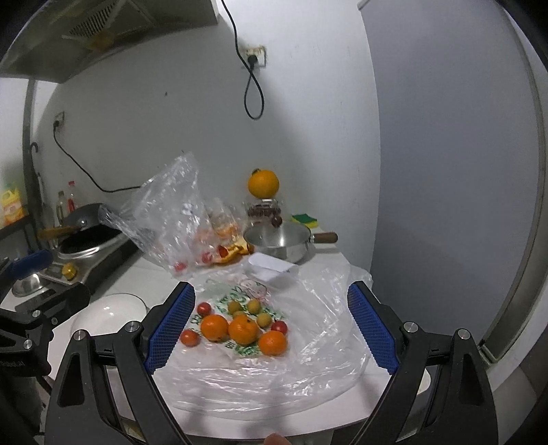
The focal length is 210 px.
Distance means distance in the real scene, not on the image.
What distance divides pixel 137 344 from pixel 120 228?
0.587 m

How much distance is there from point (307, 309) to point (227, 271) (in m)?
0.164

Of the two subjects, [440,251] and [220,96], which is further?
[220,96]

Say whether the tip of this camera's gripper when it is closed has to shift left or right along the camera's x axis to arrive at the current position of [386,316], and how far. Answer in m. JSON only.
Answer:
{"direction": "right", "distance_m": 0.052}

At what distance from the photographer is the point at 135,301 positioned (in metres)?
0.331

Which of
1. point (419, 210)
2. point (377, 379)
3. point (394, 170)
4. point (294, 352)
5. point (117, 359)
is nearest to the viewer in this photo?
point (117, 359)

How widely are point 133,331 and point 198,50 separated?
2.926 ft

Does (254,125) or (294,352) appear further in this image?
(254,125)

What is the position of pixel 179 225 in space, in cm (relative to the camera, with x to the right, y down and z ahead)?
(-22.7, 0.4, 48.9)

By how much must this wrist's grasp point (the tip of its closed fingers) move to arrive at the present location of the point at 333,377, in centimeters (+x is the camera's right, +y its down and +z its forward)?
(7.4, 14.9, 6.9)

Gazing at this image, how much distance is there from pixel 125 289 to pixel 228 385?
1.200 ft

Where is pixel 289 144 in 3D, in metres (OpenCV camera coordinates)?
(0.067, -0.282, 0.714)

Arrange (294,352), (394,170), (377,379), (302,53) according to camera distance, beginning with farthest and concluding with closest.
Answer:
1. (302,53)
2. (394,170)
3. (294,352)
4. (377,379)

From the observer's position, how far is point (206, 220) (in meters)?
0.513

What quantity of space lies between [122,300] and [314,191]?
70.1cm

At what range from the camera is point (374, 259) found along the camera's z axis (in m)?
0.642

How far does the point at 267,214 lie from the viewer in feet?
2.185

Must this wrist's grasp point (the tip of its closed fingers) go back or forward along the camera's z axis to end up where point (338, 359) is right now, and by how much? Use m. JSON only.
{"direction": "forward", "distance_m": 0.083}

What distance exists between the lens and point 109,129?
0.626 m

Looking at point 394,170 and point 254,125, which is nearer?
point 394,170

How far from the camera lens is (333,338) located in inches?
9.03

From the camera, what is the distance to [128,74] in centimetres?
55.6

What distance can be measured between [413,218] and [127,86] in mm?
1103

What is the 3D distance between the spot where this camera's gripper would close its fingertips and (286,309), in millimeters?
226

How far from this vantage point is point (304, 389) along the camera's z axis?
0.191m

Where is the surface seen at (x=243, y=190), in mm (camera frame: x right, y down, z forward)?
(-102, -121, 755)

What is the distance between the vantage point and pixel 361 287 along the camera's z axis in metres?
0.106
